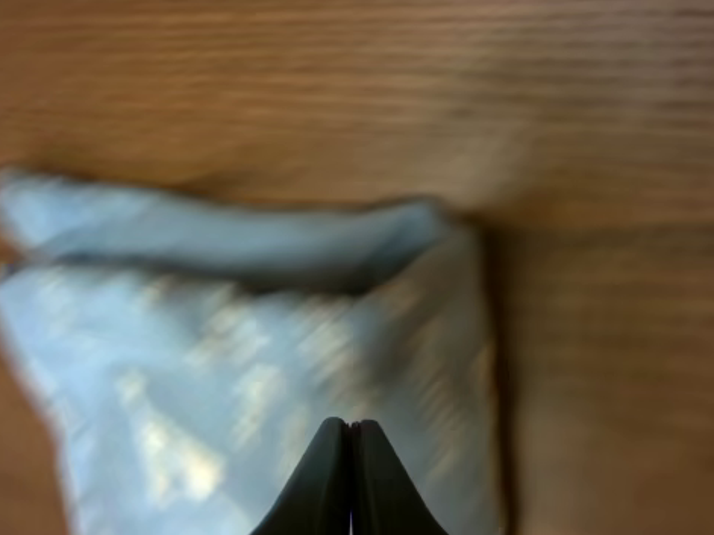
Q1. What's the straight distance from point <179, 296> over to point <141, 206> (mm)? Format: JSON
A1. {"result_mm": 43}

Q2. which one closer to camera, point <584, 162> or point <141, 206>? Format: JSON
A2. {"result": "point <584, 162>"}

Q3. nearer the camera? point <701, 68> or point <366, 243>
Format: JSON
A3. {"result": "point <701, 68>"}

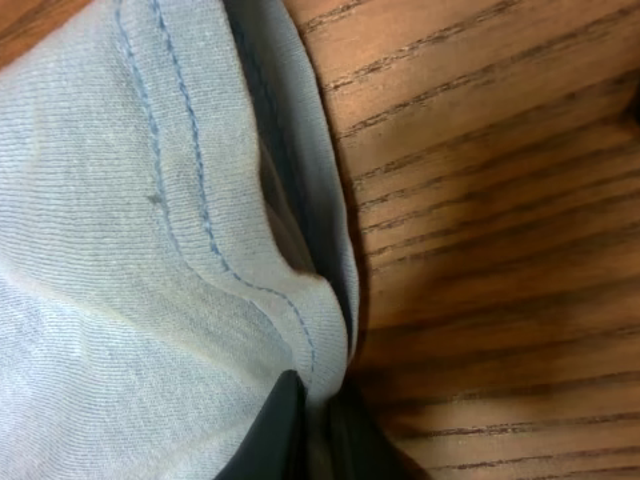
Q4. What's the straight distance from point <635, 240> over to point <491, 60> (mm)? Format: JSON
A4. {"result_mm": 43}

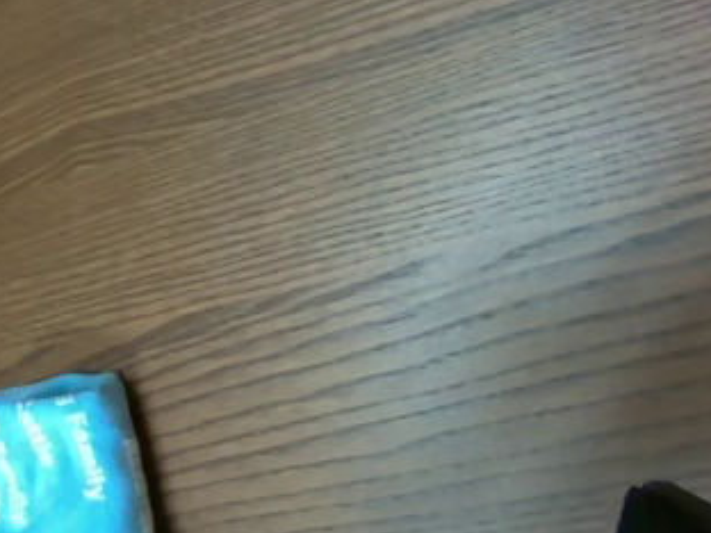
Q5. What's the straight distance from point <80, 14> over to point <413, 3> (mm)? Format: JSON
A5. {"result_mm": 164}

